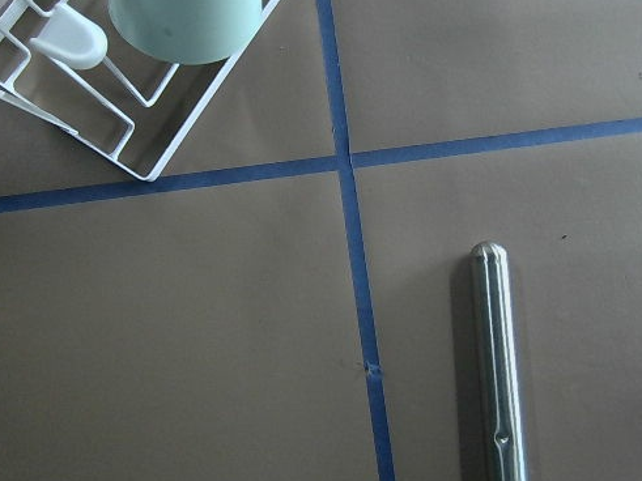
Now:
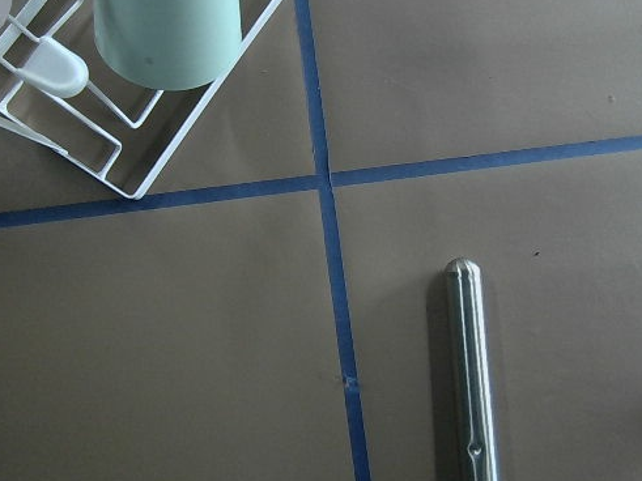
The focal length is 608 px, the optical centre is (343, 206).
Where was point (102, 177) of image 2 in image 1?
[114, 158]
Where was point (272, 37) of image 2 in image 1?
[290, 11]
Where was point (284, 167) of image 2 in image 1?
[303, 148]
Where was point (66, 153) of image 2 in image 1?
[76, 133]
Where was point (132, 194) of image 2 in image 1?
[146, 175]
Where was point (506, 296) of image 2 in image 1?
[533, 280]
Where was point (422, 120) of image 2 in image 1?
[446, 98]
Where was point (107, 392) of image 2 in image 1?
[122, 381]
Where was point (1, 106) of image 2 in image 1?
[8, 84]
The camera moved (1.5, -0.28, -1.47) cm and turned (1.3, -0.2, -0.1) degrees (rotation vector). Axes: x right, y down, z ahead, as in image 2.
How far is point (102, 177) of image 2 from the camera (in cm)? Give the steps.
Same point in image 1: (114, 158)
Lens distortion: small
With the camera's turn undone = (114, 158) rotated by (-1.3, 0.2, 0.1) degrees = (117, 172)
Shift in x = 117 - 102 = 15 px
Pixels from centre = 117 - 343 = -226 px
Depth = (focal length · move right - pixels from centre · move ahead) / shift = (608 · 1.5 - (-226) · (-1.47)) / 15 = (912 - 332.22) / 15 = 579.78 / 15 = 38.7 cm
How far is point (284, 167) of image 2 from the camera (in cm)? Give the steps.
Same point in image 1: (303, 148)
Lens distortion: small
With the camera's turn undone = (303, 148) rotated by (-1.3, 0.2, 0.1) degrees = (305, 162)
Shift in x = 305 - 284 = 21 px
Pixels from centre = 305 - 343 = -38 px
Depth = (focal length · move right - pixels from centre · move ahead) / shift = (608 · 1.5 - (-38) · (-1.47)) / 21 = (912 - 55.86) / 21 = 856.14 / 21 = 40.8 cm
